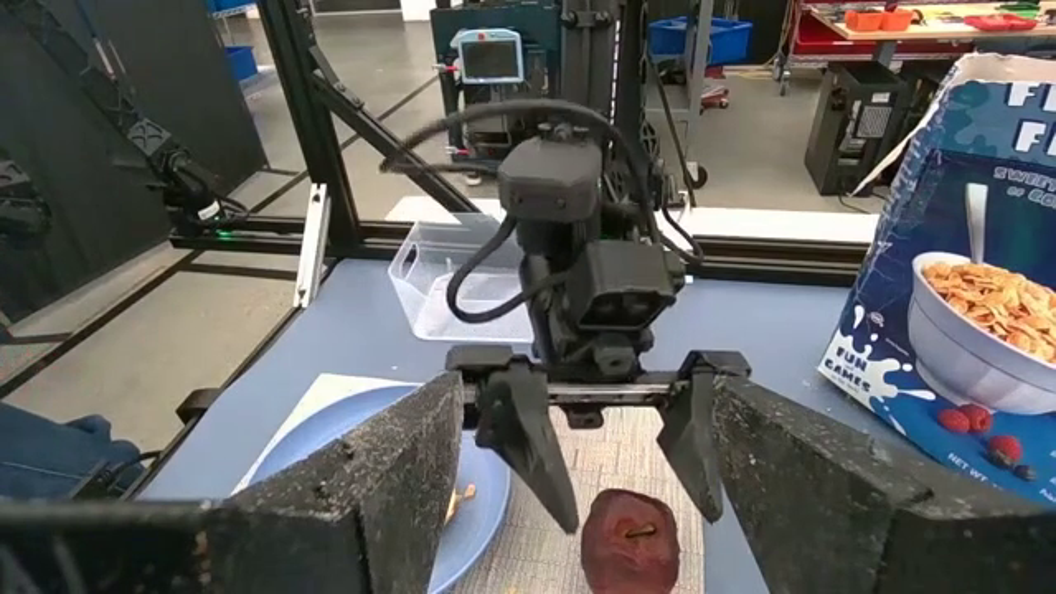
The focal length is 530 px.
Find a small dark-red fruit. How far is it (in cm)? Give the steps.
Location: (629, 537)
Edge pixels: (581, 541), (677, 541)
Span in pixels = 677 - 581 = 96 px
Physical span ≈ 5.4 cm
Depth = focal length × physical span / span in pixels = 530 × 5.4 / 96 = 29.8 cm
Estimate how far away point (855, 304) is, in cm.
42.8
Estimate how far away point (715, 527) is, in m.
0.372
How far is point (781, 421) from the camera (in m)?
0.079
